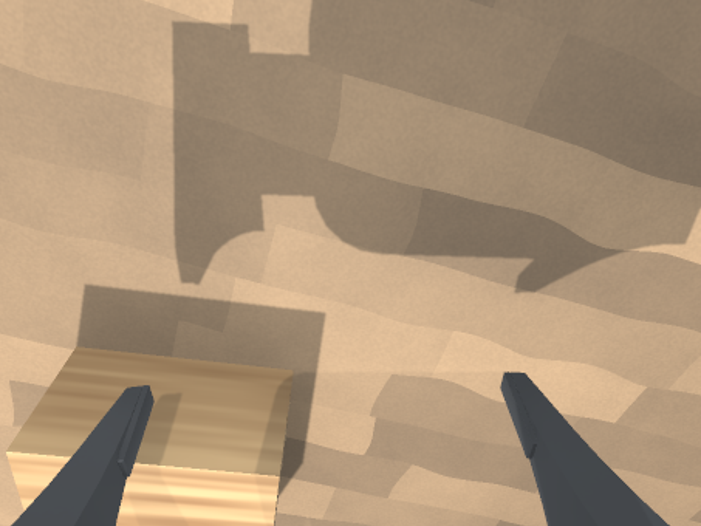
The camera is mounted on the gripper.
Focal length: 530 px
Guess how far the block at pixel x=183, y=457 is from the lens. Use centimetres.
It's 10 centimetres away.
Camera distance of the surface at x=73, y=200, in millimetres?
I'd say 105 millimetres.
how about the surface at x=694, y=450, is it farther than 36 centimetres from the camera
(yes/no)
No.
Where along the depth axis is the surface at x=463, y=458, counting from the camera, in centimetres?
That's 15 centimetres.
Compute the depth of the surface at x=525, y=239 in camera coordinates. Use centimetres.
About 11 centimetres from the camera.
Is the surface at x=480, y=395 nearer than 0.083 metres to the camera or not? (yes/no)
No.
